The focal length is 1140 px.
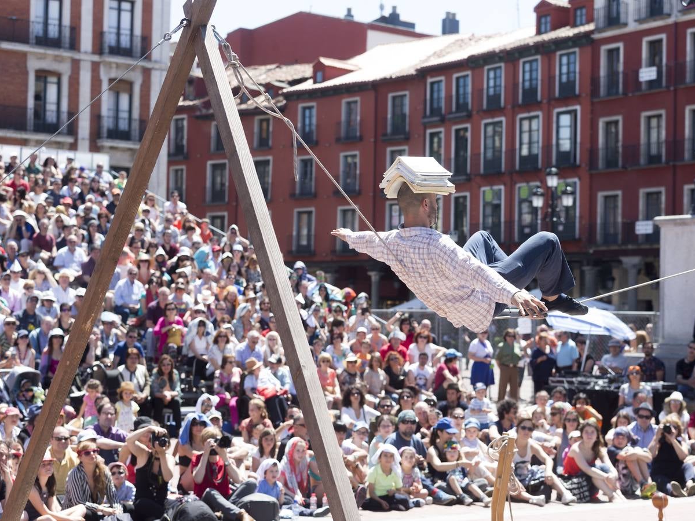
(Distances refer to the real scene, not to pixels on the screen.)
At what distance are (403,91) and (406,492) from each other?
34.7 m

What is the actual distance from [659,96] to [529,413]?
86.9 feet

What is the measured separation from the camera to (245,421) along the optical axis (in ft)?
37.5

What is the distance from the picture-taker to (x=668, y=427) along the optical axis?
12.5 meters

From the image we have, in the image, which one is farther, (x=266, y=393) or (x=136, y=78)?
(x=136, y=78)

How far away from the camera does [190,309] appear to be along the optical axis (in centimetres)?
1466

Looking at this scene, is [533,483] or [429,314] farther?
[429,314]

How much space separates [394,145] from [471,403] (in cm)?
3219

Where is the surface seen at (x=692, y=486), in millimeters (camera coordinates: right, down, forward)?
(3653, 2392, 12065)

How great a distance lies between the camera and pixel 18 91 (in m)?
36.1

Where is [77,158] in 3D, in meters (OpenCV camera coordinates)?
(-6.17, -2.32, 26.15)

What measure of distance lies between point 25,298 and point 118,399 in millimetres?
2395

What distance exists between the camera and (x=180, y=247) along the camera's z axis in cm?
1801

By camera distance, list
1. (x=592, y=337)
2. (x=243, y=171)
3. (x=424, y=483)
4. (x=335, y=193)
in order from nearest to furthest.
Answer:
(x=243, y=171), (x=424, y=483), (x=592, y=337), (x=335, y=193)

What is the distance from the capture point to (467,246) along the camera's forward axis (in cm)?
631

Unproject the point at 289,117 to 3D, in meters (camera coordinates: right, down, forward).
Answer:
(-2.43, -5.98, 47.70)

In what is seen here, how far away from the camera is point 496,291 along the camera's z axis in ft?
17.8

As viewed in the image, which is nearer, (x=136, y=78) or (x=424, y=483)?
(x=424, y=483)

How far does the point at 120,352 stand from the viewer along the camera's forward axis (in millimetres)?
12595

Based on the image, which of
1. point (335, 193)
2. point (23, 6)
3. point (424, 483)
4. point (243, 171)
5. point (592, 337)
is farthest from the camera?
point (335, 193)

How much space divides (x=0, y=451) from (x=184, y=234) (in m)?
11.1

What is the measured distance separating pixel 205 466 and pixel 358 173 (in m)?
36.4

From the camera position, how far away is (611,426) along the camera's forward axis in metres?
14.3
